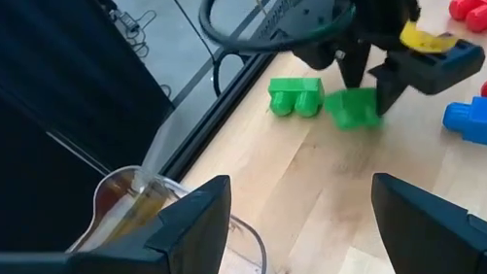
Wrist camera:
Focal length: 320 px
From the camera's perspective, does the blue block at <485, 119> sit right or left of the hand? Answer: right
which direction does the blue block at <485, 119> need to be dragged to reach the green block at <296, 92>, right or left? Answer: left
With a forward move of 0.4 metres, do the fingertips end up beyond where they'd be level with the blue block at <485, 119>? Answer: yes
